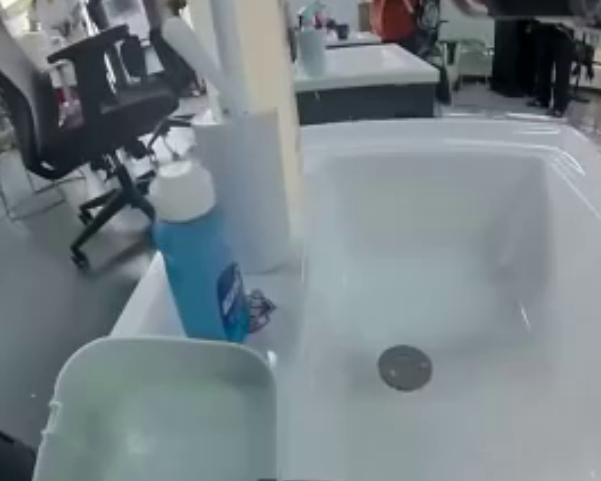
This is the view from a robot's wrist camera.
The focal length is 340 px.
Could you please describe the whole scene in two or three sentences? A white sink with a round grey drain fills the right side of the view, and a blue bottle with a white top stands on its left ledge beside a tall pale container. A pale, open tub is in the lower left corner. Behind them is a room with a grey floor, a black office chair, another white-topped unit and a person's dark-clothed legs.
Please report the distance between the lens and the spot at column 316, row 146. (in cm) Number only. 43.7
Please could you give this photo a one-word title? Sink
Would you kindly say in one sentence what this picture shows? The picture shows a white sink with a blue bottle and a pale tub beside it, in a room with a black office chair in the background.
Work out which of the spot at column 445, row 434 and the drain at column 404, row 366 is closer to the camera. spot at column 445, row 434
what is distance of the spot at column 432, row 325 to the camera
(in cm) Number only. 38.6
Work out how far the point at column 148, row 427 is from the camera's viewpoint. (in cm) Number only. 12.1
